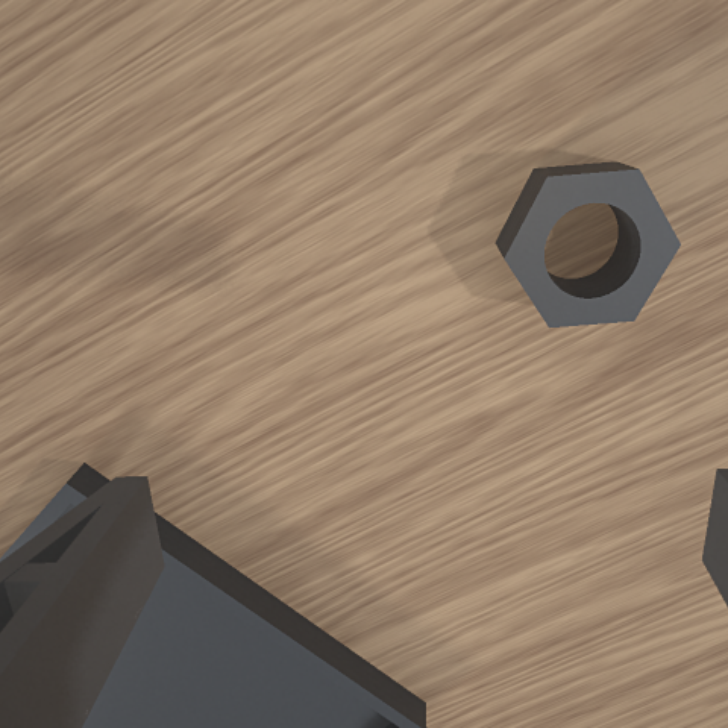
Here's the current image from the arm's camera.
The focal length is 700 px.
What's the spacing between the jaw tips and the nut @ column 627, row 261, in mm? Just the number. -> 107
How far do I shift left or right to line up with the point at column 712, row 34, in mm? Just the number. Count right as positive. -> +71
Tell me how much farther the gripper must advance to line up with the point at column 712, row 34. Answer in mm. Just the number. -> 106
